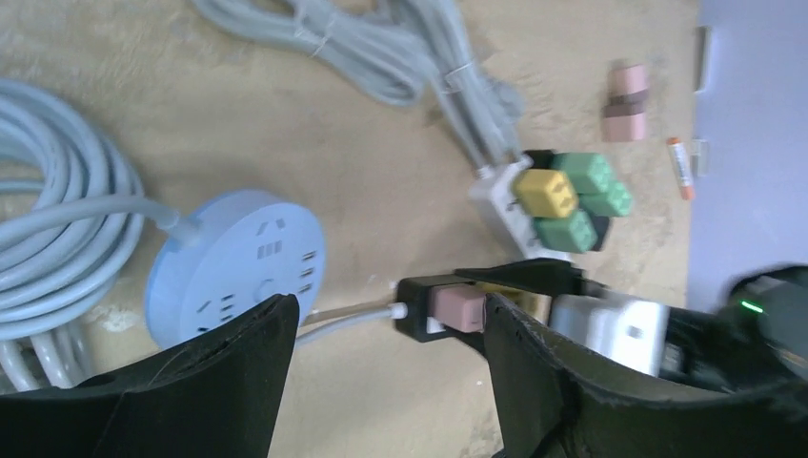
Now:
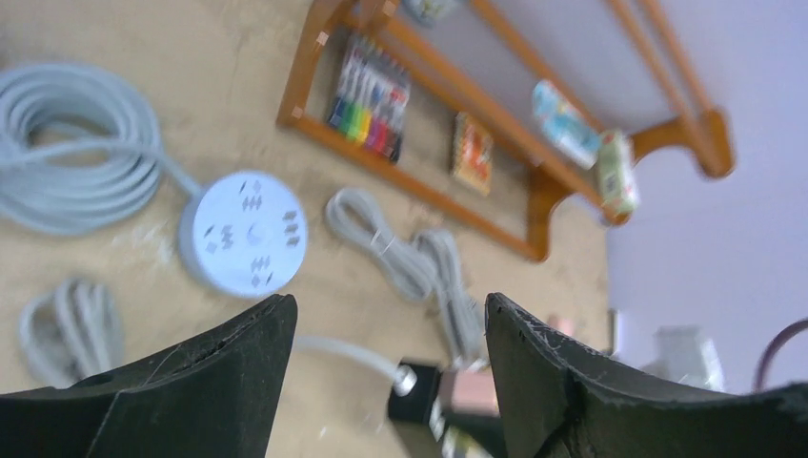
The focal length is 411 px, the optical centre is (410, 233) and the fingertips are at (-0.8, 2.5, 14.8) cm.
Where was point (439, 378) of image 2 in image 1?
[427, 292]
